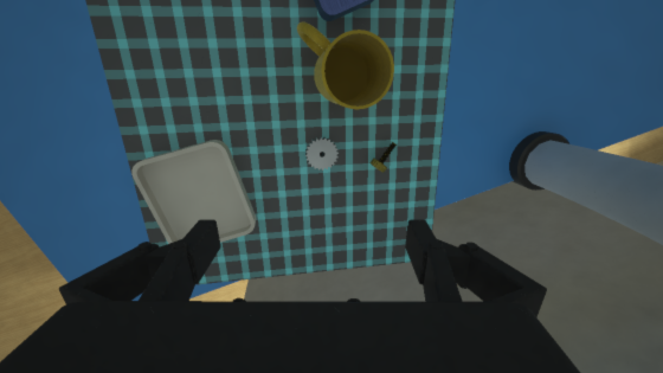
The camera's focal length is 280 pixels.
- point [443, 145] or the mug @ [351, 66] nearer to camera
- the mug @ [351, 66]
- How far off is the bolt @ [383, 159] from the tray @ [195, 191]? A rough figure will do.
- around 26 centimetres
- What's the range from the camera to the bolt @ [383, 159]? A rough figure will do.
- around 39 centimetres
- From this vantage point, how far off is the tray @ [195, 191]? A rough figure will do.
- around 39 centimetres
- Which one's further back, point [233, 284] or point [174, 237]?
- point [233, 284]
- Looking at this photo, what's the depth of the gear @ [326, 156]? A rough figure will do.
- around 38 centimetres
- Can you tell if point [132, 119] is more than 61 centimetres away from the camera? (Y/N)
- N
